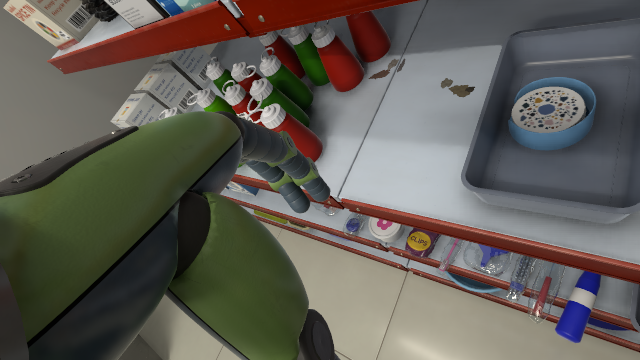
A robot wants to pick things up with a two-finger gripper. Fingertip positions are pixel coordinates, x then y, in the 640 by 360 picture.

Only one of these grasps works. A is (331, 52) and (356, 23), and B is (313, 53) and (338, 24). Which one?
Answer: B

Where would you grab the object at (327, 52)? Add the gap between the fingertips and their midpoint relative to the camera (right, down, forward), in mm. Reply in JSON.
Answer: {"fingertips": [[313, 53], [340, 26]], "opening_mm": 81, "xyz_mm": [15, -294, 688]}

